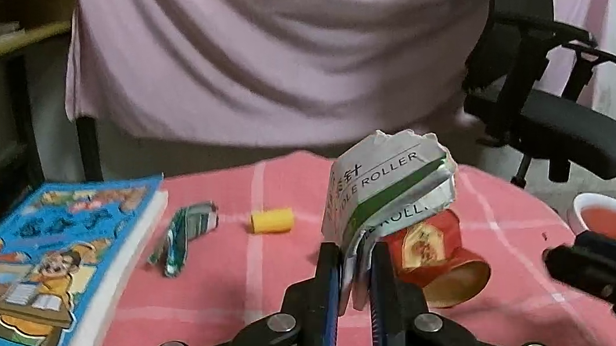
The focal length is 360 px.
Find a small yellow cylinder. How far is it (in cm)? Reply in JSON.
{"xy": [271, 220], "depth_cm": 24.3}
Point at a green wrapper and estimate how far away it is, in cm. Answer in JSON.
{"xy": [183, 230], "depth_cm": 20.3}
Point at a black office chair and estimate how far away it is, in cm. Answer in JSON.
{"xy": [540, 74], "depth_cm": 63.3}
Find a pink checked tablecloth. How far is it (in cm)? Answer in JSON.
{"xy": [209, 306], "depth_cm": 17.5}
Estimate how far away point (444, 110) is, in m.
1.102
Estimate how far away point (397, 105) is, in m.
1.072
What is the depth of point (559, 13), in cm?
102.8
